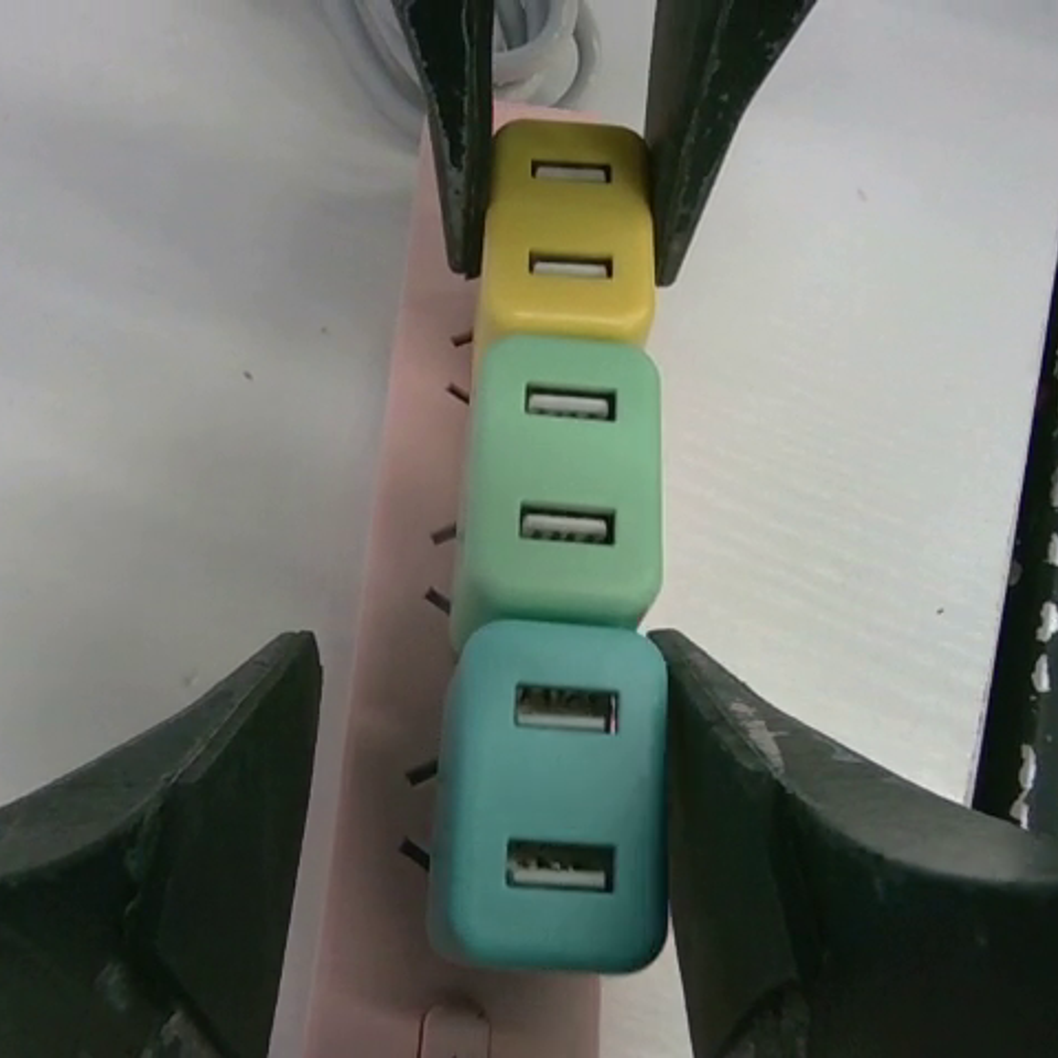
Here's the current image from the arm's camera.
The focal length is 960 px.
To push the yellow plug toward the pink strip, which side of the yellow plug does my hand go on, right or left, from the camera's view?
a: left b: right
b
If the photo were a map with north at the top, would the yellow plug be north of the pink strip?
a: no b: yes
b
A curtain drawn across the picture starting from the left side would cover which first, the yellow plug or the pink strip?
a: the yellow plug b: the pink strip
b
